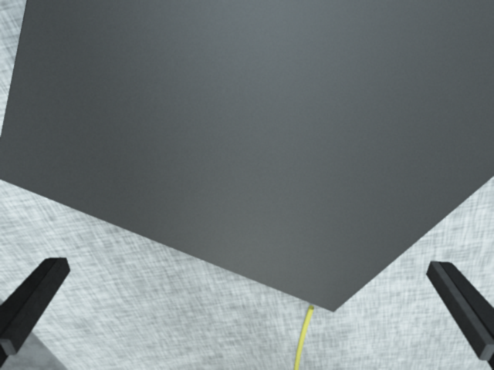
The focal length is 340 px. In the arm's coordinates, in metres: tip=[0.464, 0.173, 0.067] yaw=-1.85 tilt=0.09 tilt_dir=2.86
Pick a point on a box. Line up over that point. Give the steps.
Box: pixel (258, 126)
Going straight down, the gripper lands at: (249, 125)
Offset right in the image ≈ 0.004 m
Offset up in the image ≈ -0.001 m
Image right, in the arm's axes = (cos(yaw), sin(yaw)) = (cos(-1.85), sin(-1.85)) = (-0.276, -0.961)
Image up, in the arm's axes = (-sin(yaw), cos(yaw)) = (0.961, -0.276)
Move = offset right · image right + offset up · image up = 0.004 · (-0.276, -0.961) + (-0.001) · (0.961, -0.276) = (-0.002, -0.004) m
New position = tip + move = (0.464, 0.173) + (-0.002, -0.004) = (0.462, 0.169) m
Length of the move = √((-0.002)² + (-0.004)²) = 0.004 m
Lined up before the move (within 0.02 m)? 0.004 < 0.02, so yes
